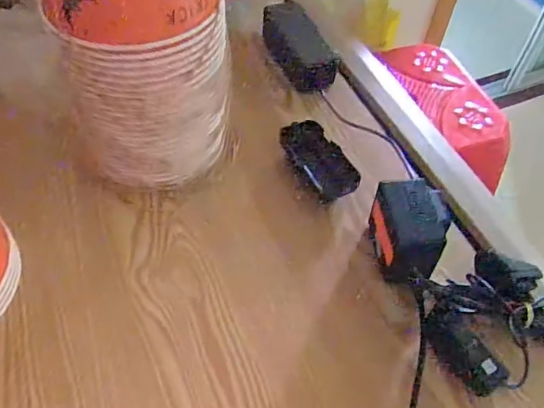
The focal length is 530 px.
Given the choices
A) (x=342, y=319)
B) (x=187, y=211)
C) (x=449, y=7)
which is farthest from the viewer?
(x=449, y=7)

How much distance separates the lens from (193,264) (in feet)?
1.733

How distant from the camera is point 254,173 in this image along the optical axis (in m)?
0.612

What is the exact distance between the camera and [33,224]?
54.6 cm

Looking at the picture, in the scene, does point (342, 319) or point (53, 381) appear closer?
point (53, 381)

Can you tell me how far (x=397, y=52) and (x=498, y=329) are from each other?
0.775 meters

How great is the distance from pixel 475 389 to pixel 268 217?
0.261 m

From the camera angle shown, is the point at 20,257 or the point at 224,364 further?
the point at 20,257

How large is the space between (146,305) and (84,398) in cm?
9.5

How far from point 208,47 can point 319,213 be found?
21.4 centimetres

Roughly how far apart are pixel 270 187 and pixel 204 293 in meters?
0.154

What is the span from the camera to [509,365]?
45.5cm

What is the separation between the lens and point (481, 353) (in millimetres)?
454

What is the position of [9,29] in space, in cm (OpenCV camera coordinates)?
(-33.7, -22.5, 68.6)

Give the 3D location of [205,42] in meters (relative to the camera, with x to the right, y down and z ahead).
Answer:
(-0.059, -0.144, 0.476)

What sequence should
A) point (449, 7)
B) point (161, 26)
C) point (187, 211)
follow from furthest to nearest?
point (449, 7), point (187, 211), point (161, 26)

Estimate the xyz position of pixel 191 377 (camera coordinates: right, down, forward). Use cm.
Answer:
(-6.9, 15.0, 46.1)

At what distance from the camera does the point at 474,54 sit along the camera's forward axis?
201.2cm

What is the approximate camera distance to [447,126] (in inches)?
38.13

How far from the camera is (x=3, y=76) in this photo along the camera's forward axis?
694 millimetres

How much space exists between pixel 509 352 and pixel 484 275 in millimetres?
72

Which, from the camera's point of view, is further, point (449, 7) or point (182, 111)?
point (449, 7)

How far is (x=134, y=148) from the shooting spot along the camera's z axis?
53.2 cm
